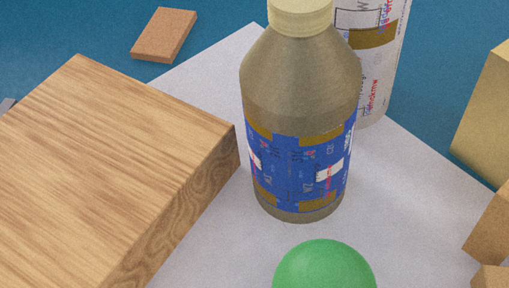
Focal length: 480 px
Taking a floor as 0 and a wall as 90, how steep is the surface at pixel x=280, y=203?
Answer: approx. 90°
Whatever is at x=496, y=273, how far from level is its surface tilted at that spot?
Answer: approx. 0°
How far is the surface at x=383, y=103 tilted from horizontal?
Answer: approx. 89°
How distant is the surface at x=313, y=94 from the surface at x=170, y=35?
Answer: approx. 24.2cm
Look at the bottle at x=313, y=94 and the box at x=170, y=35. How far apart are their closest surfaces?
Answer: approx. 13.4cm
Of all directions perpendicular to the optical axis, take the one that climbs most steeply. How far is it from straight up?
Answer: approx. 52°
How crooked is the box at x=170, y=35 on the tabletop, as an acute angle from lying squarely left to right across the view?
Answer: approx. 74°
